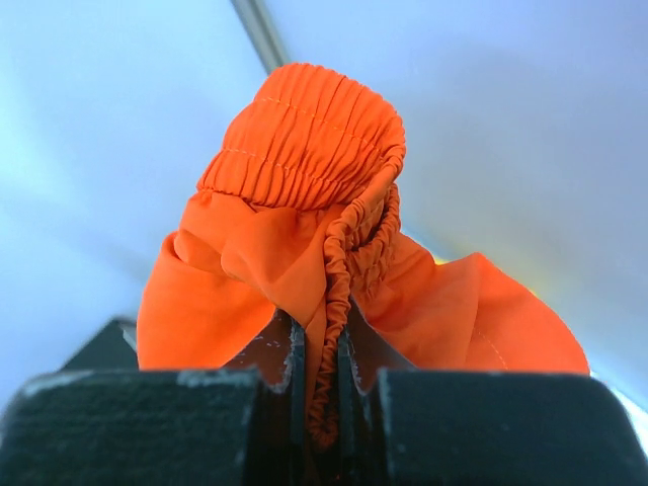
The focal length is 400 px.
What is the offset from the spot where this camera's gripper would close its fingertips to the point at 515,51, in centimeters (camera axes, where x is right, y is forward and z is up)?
(12.2, 10.3, 14.5)

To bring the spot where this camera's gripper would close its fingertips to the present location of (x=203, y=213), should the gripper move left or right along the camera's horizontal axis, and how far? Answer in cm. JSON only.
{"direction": "left", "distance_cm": 3.9}

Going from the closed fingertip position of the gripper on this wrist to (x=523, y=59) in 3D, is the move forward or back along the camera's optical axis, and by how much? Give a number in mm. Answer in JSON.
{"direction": "forward", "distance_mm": 103}

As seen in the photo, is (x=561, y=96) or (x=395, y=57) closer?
(x=561, y=96)

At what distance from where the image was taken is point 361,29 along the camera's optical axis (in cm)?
35.6

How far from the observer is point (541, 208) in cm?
35.7

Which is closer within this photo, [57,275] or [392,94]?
[392,94]

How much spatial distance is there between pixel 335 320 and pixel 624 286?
14.35 inches

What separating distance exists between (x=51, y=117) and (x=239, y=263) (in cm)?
43.2

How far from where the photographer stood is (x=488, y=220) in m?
0.446

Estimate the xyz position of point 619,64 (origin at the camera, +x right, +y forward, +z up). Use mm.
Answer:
(156, 211, 98)

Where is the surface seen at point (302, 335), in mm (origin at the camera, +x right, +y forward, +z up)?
(-6, 99, -22)

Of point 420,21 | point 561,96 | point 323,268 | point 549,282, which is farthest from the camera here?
point 549,282

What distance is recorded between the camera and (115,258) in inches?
23.10

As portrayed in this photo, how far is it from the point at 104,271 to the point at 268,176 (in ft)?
1.828

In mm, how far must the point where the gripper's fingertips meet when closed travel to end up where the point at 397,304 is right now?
35

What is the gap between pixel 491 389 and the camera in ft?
0.109

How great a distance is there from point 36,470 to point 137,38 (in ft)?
1.640

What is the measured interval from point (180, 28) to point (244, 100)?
13.5cm

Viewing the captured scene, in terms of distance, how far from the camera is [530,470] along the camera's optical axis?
2.9 cm

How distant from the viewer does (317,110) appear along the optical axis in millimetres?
134

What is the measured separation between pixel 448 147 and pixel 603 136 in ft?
0.523

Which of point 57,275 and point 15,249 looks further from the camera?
point 57,275

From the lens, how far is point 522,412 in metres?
0.032

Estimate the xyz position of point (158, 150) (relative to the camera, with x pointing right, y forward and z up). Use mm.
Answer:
(-226, 524, 129)

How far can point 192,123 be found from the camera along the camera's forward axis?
535mm

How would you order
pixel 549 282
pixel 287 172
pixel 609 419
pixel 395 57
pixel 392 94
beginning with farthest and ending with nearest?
pixel 549 282 → pixel 392 94 → pixel 395 57 → pixel 287 172 → pixel 609 419
